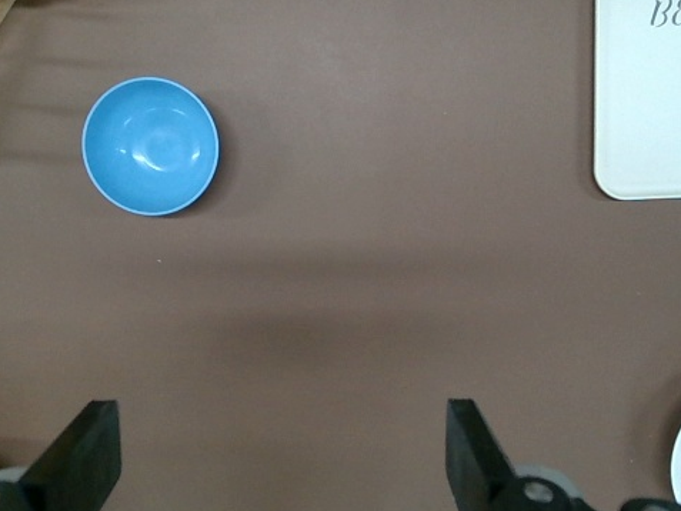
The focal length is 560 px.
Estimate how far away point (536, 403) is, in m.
0.611
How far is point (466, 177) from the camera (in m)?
0.590
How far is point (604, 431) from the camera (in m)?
0.613
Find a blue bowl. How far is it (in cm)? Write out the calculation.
Location: (150, 144)
Edge pixels: (101, 97), (200, 195)
Apparent size = sqrt((200 - 101)^2 + (195 - 97)^2) = 139 px
Physical size: about 13.7 cm
Depth = focal length * physical size / apparent size = 560 * 13.7 / 139 = 55.2 cm
